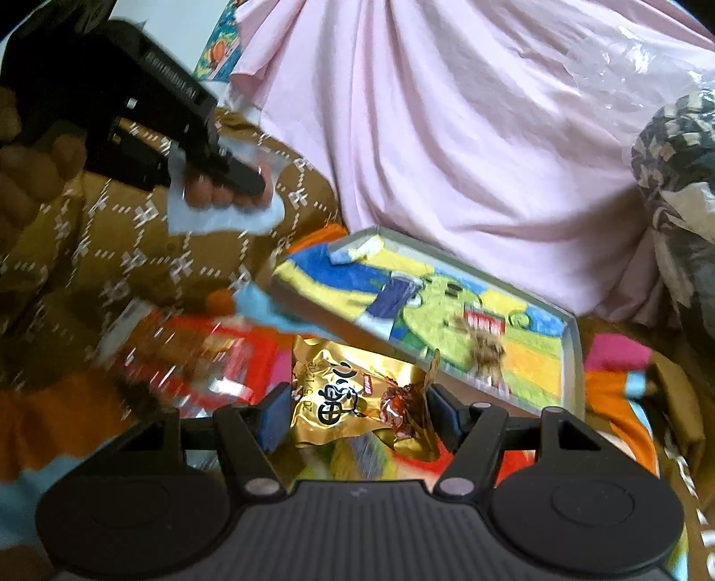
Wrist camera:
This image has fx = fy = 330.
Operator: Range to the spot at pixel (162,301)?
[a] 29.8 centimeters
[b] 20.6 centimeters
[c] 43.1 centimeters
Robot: [a] 29.8 centimeters
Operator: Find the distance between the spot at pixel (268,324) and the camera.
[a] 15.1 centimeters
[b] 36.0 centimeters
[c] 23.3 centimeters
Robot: [b] 36.0 centimeters
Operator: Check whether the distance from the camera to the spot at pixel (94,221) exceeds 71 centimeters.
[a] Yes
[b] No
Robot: [b] No
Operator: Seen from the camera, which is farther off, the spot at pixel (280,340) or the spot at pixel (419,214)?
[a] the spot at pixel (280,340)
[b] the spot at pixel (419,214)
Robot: [b] the spot at pixel (419,214)
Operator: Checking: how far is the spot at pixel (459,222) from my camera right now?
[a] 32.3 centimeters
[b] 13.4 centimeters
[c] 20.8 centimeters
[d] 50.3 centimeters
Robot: [d] 50.3 centimeters
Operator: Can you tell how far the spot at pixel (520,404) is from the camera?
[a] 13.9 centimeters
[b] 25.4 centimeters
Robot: [b] 25.4 centimeters
